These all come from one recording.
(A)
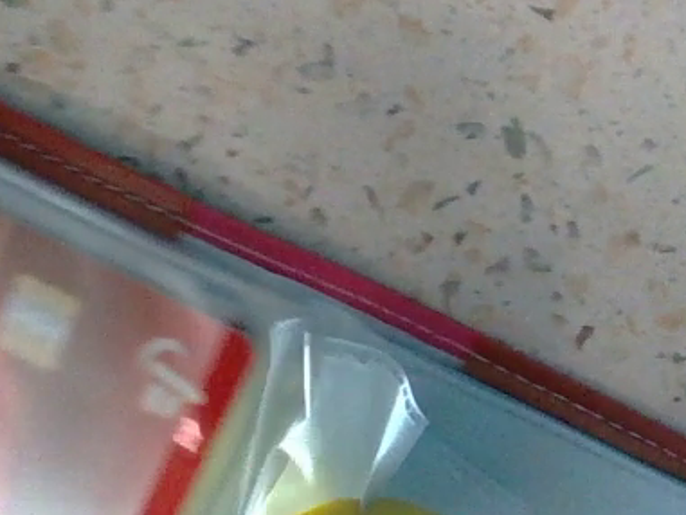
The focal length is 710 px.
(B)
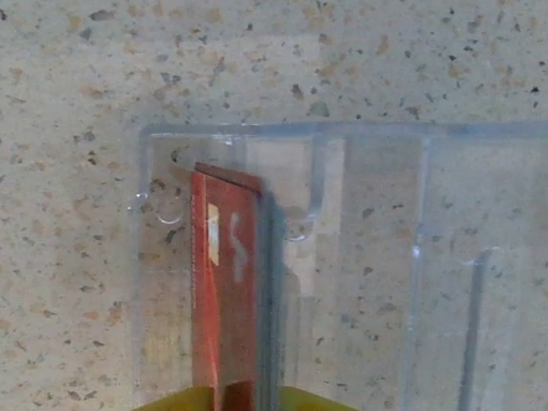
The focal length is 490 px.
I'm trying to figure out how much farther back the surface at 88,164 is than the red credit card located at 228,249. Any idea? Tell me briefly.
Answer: My estimate is 26 mm.
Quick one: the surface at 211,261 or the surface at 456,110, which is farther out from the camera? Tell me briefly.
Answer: I'd go with the surface at 456,110.
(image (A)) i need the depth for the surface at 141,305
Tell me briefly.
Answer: That's 96 mm.
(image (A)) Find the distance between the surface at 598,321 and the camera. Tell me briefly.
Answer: Close to 98 mm.
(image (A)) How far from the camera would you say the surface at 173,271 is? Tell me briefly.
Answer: 96 mm from the camera.
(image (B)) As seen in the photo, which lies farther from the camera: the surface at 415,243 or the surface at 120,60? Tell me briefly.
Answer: The surface at 415,243, I'd say.
